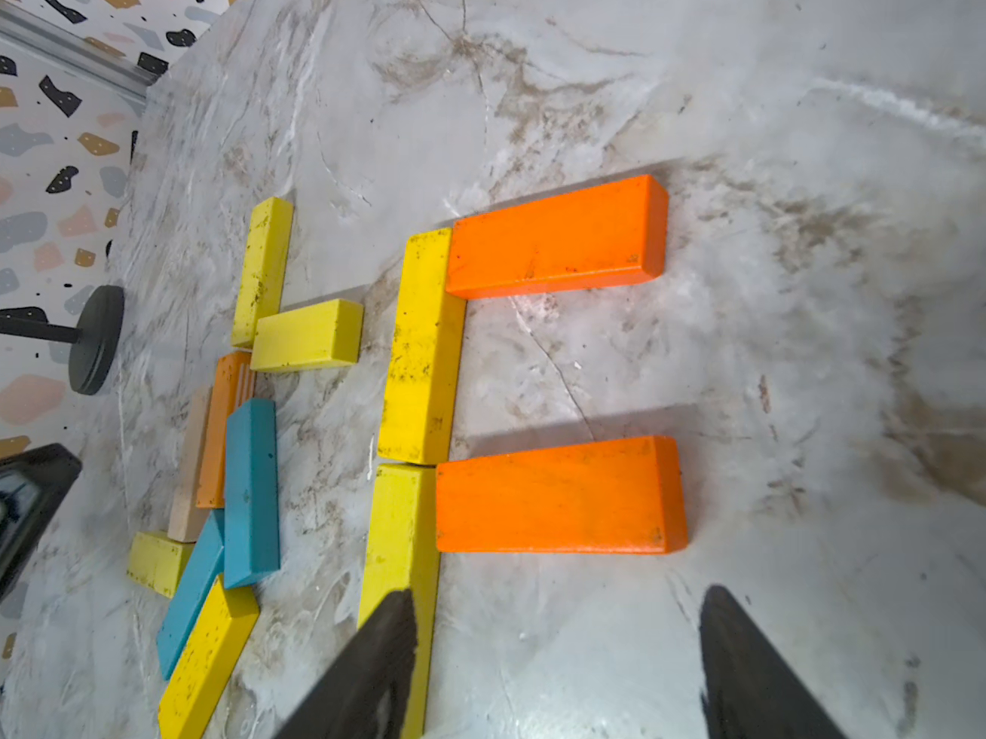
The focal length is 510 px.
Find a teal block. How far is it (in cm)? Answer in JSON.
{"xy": [253, 523], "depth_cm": 26.2}
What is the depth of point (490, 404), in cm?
19.6
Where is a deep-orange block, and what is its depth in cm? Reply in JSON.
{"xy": [595, 498], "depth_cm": 14.4}
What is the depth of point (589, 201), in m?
0.168
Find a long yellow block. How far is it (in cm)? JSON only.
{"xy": [419, 398], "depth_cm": 19.9}
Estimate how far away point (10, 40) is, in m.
0.614
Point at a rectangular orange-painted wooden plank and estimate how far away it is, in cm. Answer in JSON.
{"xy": [233, 392], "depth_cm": 31.0}
